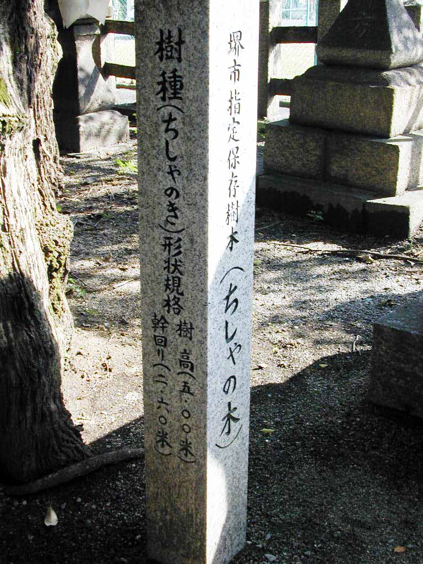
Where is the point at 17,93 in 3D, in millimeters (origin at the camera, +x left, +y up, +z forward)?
(890, 865, 3158)

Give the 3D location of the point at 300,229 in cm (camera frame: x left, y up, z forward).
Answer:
(-85, 50, 655)

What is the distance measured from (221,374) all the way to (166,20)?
1211 mm

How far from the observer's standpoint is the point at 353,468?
10.9 ft

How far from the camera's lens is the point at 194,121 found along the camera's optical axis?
2.15 metres

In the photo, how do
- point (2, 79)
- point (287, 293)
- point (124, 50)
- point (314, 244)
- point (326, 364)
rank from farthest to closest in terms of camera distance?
point (124, 50), point (314, 244), point (287, 293), point (326, 364), point (2, 79)

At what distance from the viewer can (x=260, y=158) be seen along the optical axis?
7812 mm

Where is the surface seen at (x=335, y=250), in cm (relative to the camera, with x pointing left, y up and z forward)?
(-108, 28, 602)

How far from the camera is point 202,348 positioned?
7.77 feet

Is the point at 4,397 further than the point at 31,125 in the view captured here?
No

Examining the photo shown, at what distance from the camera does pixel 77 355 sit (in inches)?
167

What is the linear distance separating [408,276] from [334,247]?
84cm

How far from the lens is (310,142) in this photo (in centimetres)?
654

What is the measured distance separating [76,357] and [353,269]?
2537 mm

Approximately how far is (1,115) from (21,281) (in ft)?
2.38

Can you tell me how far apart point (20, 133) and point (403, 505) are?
241 cm

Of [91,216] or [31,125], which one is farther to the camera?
[91,216]

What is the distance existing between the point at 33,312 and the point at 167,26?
5.02ft

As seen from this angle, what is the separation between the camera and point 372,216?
20.3 ft

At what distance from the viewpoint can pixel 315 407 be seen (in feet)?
12.6

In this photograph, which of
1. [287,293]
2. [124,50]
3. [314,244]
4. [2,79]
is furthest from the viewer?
[124,50]

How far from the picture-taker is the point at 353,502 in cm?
311

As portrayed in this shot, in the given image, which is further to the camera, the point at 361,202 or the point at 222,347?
the point at 361,202
